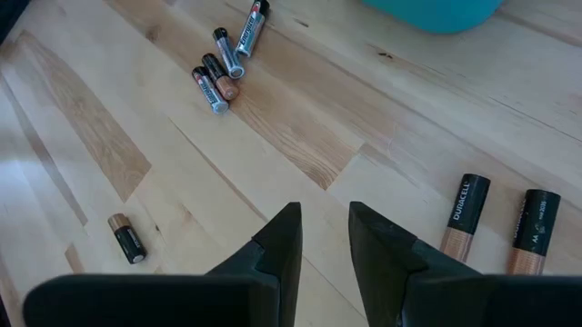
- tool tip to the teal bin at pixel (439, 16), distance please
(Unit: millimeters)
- It's 151mm.
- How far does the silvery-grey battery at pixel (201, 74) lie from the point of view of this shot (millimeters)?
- It's roughly 257mm from the lens.
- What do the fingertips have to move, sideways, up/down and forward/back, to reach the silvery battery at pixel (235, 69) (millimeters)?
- About 60mm to the left, 46mm up and 161mm forward.
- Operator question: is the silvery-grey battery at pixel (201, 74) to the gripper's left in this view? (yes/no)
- yes
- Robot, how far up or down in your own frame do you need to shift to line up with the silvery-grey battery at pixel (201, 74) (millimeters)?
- Move 41mm up.
